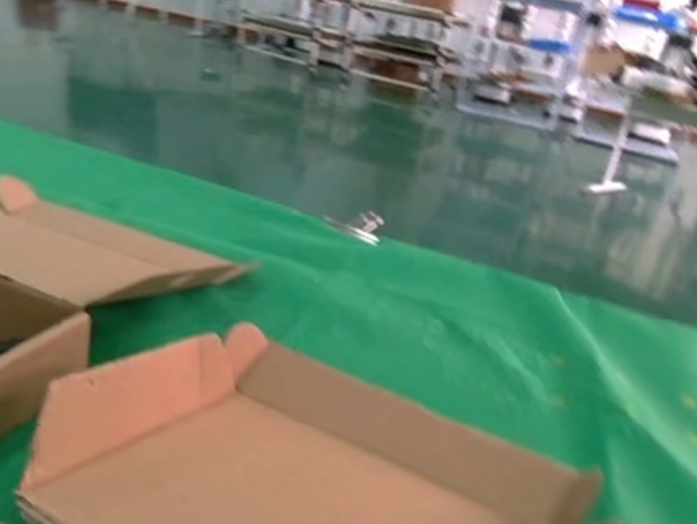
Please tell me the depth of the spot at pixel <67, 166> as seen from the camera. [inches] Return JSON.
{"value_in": 31.3}
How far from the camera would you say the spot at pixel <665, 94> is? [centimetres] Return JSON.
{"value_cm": 278.7}
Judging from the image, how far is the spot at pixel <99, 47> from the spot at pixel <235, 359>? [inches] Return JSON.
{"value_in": 210.8}
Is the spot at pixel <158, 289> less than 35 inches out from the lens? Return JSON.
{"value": true}
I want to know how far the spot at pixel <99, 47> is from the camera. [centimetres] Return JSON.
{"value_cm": 514.7}
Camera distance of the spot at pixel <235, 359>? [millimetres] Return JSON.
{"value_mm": 443}
